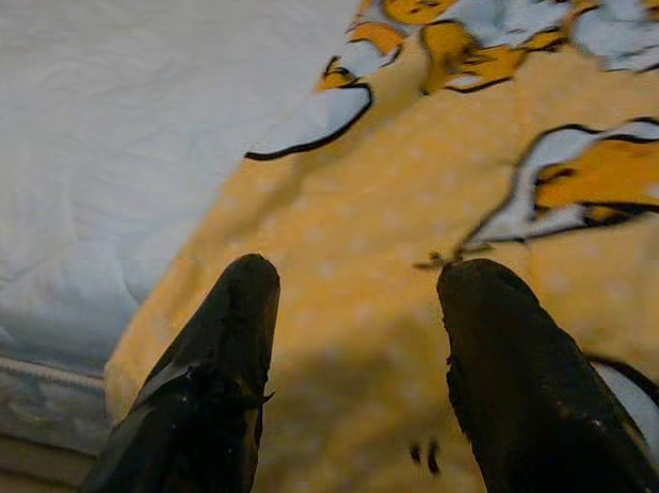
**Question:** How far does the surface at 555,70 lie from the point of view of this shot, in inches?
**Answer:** 14.6

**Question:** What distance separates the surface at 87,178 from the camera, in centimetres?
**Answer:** 35.0

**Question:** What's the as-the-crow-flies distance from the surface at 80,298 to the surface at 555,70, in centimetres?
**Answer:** 41.3

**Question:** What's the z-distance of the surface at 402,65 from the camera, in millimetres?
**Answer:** 350

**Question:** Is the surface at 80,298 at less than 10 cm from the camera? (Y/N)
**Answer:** N

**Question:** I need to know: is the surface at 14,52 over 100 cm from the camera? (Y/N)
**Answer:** N

